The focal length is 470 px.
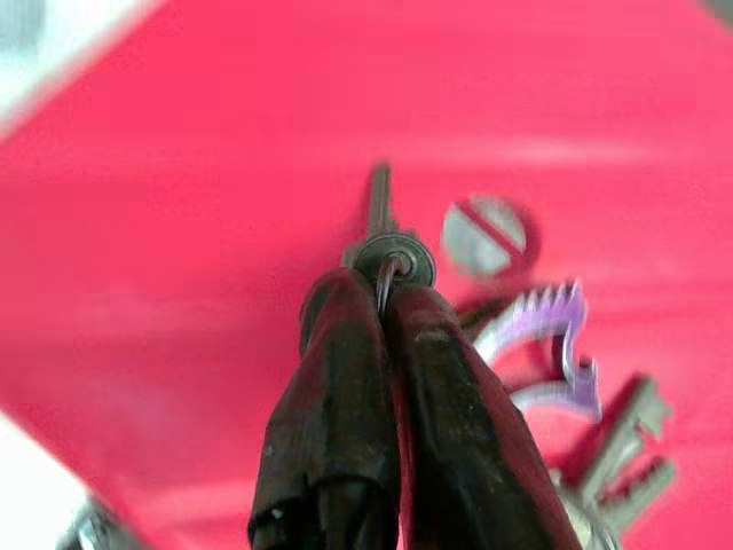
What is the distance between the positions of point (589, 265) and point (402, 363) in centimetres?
9.5

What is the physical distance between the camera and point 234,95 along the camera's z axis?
0.428 feet

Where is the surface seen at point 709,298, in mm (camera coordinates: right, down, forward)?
(107, 8, 143)

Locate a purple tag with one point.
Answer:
[538, 331]

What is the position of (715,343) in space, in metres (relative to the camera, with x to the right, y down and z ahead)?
(0.108, 0.021, 0.142)

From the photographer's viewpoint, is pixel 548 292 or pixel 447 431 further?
pixel 548 292

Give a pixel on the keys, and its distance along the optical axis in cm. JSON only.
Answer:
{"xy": [395, 259], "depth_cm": 9.9}

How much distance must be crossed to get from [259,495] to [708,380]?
14.5 cm

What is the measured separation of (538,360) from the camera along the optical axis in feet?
0.454

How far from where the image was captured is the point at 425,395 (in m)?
0.061

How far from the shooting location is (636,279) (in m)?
0.140

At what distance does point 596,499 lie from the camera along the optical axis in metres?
0.137

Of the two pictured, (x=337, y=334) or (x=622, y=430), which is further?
(x=622, y=430)

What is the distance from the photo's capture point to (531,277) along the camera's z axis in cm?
13.6

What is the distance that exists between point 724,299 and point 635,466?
0.193 feet

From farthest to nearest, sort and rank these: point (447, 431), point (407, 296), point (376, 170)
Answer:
point (376, 170) > point (407, 296) > point (447, 431)

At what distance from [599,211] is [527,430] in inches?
4.06

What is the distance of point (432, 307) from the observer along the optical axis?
77 millimetres

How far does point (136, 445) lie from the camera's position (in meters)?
0.127
